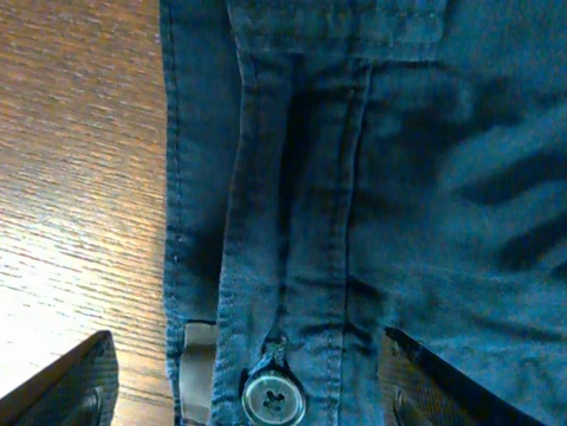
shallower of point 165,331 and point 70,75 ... point 70,75
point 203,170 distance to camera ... 10.2 cm
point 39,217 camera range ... 10.7 cm
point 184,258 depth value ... 11.0 cm
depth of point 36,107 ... 9.8 cm
